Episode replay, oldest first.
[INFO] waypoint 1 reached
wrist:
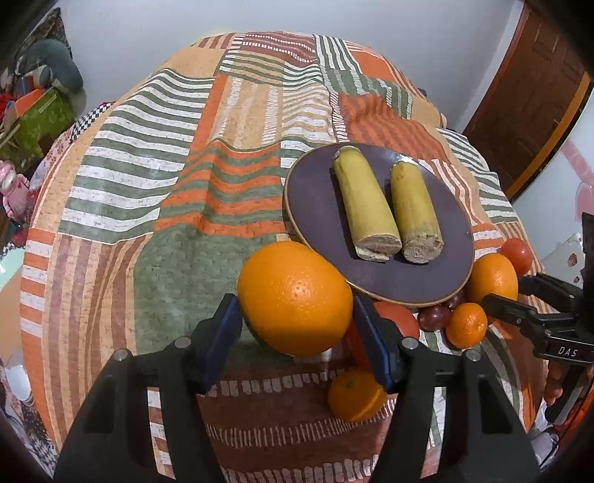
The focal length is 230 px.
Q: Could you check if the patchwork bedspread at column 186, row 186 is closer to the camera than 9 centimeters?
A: No
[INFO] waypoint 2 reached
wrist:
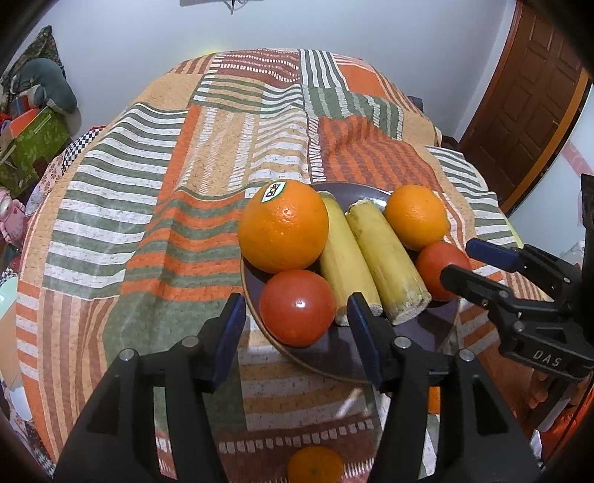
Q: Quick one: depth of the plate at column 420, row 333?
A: About 15.0 centimeters
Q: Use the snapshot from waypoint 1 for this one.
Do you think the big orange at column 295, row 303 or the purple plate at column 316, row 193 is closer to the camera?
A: The big orange
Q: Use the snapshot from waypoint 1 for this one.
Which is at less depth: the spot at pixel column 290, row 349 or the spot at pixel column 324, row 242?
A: The spot at pixel column 290, row 349
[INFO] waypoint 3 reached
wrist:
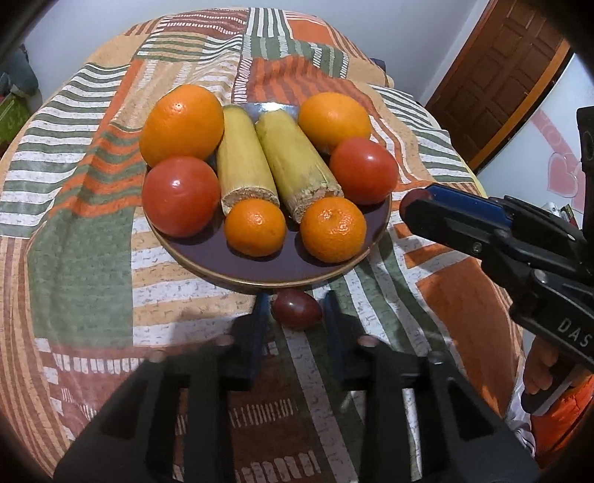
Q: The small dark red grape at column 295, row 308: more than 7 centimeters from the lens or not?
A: Yes
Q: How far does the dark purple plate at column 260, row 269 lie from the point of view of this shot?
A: About 12.1 centimeters
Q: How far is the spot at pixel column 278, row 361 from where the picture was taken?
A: About 10.8 centimeters
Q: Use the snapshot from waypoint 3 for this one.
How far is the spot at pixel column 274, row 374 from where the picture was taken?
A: About 10.4 centimeters
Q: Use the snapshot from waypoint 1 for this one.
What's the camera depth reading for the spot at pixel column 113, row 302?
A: About 11.4 centimeters
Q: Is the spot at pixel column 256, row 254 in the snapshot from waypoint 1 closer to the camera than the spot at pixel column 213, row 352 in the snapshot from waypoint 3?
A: No
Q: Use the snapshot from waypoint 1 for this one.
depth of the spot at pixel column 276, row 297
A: About 9.5 centimeters
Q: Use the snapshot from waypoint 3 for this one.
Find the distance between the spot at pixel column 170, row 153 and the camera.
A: About 11.5 centimeters
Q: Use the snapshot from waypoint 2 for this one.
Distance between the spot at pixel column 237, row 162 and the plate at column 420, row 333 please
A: About 26.0 centimeters
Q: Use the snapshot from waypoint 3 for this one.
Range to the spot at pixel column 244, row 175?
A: About 12.4 centimeters
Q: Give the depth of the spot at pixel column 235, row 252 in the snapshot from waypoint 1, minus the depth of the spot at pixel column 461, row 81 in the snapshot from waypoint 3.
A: -103.7 centimeters
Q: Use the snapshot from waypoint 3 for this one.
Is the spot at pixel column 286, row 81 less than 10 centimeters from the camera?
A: No
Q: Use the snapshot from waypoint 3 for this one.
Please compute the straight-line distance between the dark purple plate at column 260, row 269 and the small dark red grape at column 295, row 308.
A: About 2.9 centimeters
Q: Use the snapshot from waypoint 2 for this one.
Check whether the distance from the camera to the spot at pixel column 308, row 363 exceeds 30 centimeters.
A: No
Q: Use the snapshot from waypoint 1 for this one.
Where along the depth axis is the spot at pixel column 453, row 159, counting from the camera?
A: About 28.8 centimeters
